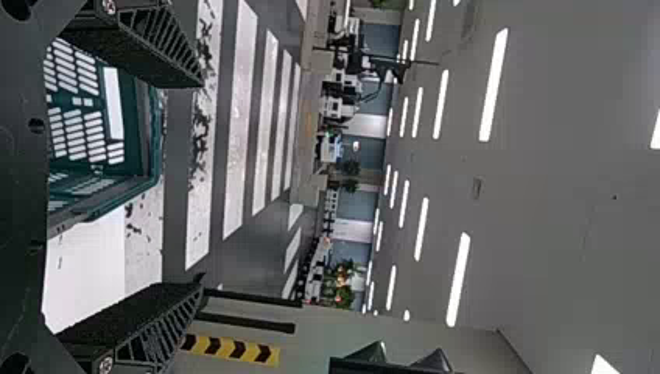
Give me the range from the camera to the spot at x=282, y=223. (Unit: centimetres) Return JSON.
Answer:
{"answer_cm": 616}
Tell me if the spot at x=626, y=337 is farther away than the crate at pixel x=143, y=147. Return JSON.
Answer:
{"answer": true}
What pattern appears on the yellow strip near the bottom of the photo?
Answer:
The strip bears black chevron-like markings on a yellow background.
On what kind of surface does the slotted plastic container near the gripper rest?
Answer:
It rests on a white surface.
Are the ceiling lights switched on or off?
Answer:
Switched on
